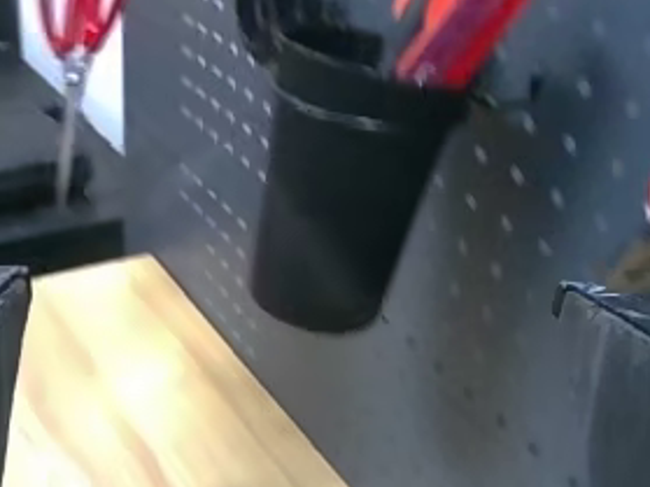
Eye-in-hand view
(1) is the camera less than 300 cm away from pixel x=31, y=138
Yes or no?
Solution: Yes
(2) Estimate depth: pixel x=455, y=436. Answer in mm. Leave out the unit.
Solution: 491
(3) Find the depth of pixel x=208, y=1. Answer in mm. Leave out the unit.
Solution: 634
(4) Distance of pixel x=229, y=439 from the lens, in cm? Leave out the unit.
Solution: 62.4
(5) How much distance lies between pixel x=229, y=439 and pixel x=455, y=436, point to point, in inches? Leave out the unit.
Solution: 7.5
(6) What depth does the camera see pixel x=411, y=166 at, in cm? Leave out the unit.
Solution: 36.1
